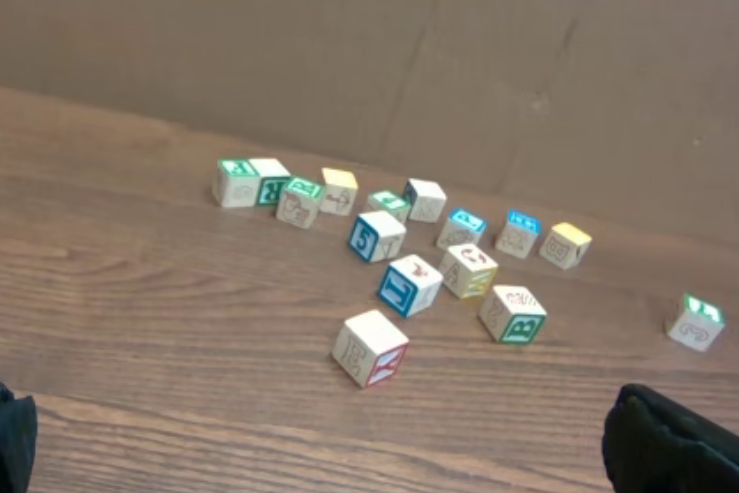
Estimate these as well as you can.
(1) Were the photo printed and hung upside down on a wall, which of the small cube located at column 370, row 350 or the teal-faced cube located at column 303, row 193 would be seen nearer the ceiling?
Solution: The small cube
(2) A curtain is raised over the photo from its bottom edge. Which of the teal-faced cube located at column 303, row 193 or the wooden cube located at column 412, row 280 gets covered first?
Solution: The wooden cube
